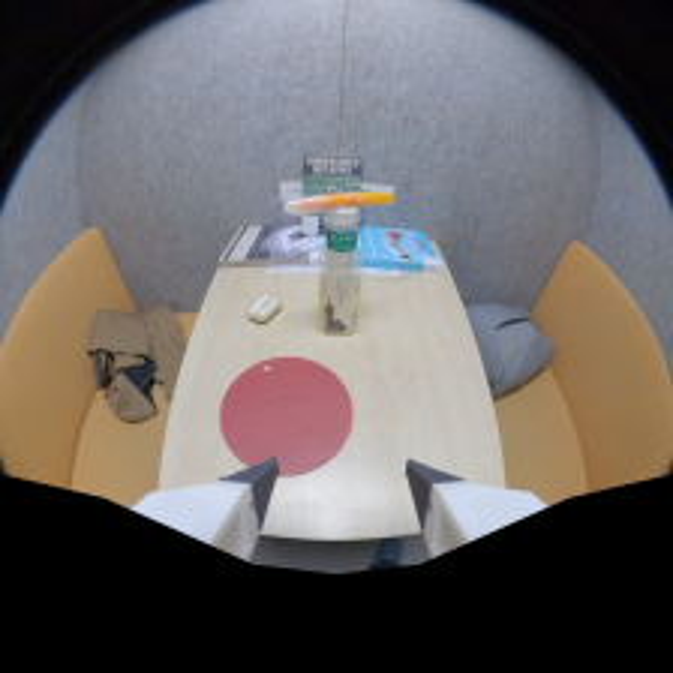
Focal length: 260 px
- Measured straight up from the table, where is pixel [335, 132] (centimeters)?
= 29.1
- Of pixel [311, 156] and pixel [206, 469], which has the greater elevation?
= pixel [311, 156]
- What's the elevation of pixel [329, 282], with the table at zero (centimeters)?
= 10.5
